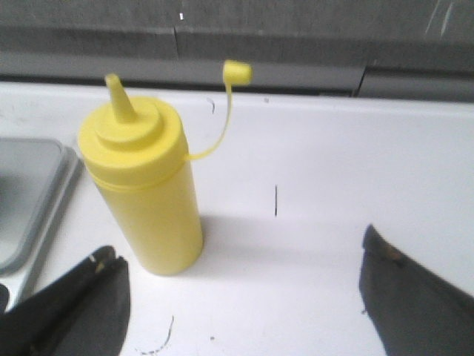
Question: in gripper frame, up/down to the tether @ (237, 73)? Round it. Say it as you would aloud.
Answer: Up five centimetres

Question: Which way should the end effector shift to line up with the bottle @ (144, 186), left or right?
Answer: Left

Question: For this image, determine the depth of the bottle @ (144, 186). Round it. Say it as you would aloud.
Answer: Twenty-one centimetres

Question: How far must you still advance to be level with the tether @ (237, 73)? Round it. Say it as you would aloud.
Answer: Seven centimetres

